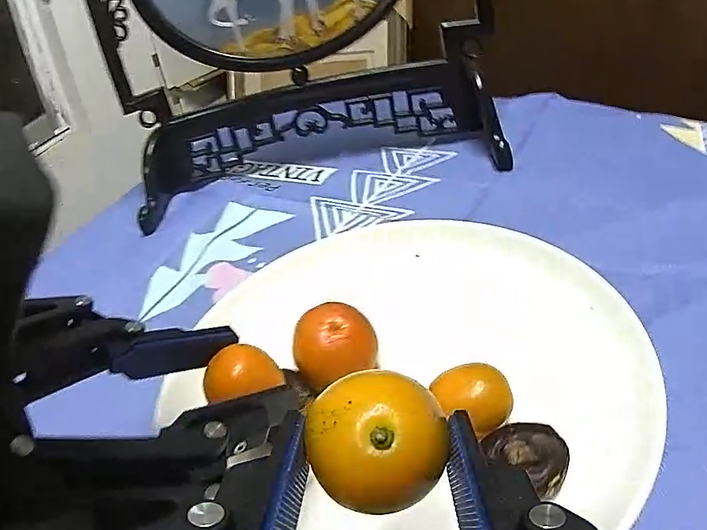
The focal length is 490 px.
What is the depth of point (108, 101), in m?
1.184
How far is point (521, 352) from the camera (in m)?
0.261
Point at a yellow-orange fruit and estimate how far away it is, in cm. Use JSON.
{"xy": [377, 455], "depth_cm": 10.2}
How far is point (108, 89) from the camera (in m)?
1.170
